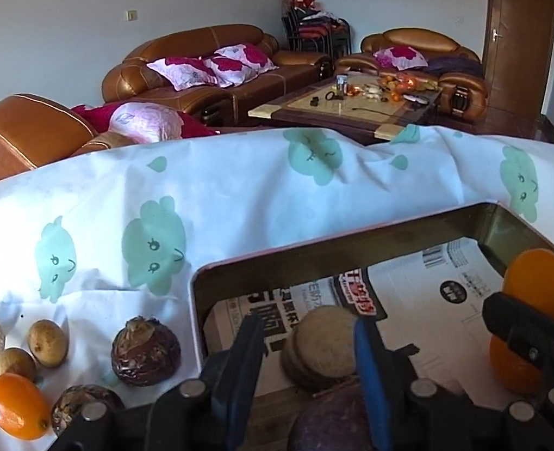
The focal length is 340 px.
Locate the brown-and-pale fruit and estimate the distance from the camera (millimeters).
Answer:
[319,349], 135 millimeters

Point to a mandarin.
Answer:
(17, 405)

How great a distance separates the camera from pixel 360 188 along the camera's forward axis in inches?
8.20

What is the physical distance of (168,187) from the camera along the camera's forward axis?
21.9 cm

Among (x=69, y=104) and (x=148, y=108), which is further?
(x=69, y=104)

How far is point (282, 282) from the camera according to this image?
18.0 cm

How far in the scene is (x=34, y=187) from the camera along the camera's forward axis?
224 millimetres

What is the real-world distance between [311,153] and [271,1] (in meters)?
4.327

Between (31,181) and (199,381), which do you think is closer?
(199,381)

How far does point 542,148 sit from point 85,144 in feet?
3.762

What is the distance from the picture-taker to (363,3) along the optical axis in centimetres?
341.0

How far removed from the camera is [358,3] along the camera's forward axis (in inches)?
135.37

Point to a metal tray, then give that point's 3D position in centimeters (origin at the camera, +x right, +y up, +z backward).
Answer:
(349, 241), at (3.9, -0.8, -17.6)

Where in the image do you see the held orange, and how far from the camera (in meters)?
(539, 283), 0.102 meters

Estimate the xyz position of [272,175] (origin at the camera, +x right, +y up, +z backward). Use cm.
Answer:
(-0.3, 3.3, -21.8)

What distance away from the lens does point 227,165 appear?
0.220 metres

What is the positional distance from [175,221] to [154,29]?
2.918m

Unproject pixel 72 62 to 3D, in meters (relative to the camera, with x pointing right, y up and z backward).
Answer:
(-1.502, 1.176, -1.860)

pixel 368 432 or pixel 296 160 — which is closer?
pixel 368 432

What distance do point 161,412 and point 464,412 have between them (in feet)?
0.242

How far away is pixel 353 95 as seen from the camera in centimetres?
175.7
